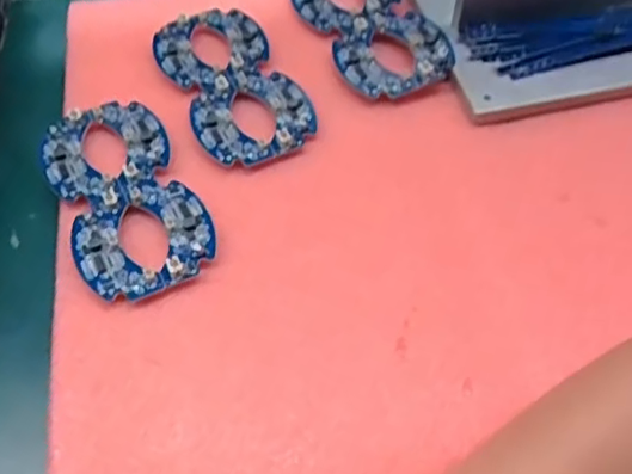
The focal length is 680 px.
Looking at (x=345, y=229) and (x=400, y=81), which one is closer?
(x=345, y=229)

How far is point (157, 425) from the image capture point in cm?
28.3

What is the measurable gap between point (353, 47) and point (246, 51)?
0.06 meters

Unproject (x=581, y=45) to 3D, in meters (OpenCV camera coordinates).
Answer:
(0.148, -0.107, 0.382)

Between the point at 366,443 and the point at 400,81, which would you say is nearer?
the point at 366,443

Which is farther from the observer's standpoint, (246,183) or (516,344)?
(246,183)

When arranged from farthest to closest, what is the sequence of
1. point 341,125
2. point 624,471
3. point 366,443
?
point 341,125
point 366,443
point 624,471

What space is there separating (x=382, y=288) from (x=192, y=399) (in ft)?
0.33

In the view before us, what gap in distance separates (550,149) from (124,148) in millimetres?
229

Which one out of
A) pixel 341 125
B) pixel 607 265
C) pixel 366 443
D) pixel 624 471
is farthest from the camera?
pixel 341 125

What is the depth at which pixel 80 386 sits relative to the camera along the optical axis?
291 mm

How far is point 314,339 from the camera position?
0.998ft

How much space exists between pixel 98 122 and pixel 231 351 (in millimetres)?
161

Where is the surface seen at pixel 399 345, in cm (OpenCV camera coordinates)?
(3.7, 4.8, 30.0)

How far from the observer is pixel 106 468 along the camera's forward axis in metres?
0.27

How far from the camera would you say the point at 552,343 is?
0.979ft

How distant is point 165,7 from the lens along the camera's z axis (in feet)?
1.44

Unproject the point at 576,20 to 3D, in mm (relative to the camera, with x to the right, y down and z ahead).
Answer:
(150, -125, 394)

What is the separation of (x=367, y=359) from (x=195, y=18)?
0.824 ft

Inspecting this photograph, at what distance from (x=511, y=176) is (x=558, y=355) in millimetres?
105

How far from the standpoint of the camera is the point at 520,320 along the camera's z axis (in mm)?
306

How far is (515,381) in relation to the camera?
0.953 ft

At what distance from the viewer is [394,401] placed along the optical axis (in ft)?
0.94
